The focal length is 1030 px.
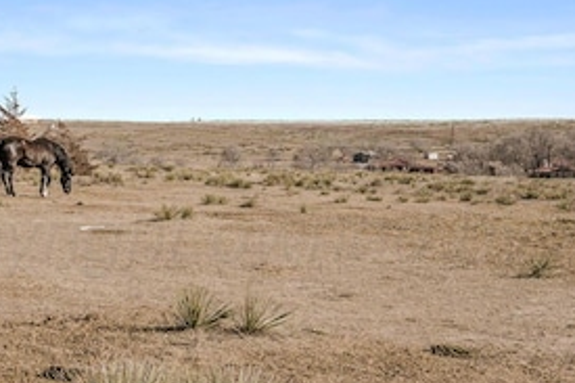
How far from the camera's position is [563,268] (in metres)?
15.5

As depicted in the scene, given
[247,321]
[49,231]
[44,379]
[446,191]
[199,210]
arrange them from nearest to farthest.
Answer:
1. [44,379]
2. [247,321]
3. [49,231]
4. [199,210]
5. [446,191]

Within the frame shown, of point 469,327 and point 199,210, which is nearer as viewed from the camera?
point 469,327

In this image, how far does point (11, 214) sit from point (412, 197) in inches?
596

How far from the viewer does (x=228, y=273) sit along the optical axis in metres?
14.4

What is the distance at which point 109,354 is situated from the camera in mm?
8496

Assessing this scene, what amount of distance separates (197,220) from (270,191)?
12.4 m

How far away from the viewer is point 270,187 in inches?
1499

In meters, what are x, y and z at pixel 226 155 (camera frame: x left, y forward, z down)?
(3.88, 65.79, -2.25)

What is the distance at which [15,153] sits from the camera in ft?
87.1

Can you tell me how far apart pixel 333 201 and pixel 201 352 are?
21.4 m

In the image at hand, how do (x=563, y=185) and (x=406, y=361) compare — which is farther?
(x=563, y=185)

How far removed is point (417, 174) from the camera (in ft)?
166

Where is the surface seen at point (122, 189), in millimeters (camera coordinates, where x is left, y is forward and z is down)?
(5304, 32872, -72)

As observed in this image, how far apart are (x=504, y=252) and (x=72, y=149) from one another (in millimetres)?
23260

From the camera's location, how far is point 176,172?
43.9 meters

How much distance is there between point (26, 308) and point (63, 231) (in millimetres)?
8578

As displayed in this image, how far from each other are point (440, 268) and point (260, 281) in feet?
10.4

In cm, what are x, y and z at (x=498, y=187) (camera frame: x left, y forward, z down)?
(-811, 4122, -13)

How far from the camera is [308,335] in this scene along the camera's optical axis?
383 inches

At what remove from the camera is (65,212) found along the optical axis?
76.3 ft

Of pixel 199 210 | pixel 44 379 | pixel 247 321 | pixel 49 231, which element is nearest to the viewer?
pixel 44 379

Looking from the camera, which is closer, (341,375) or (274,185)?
(341,375)
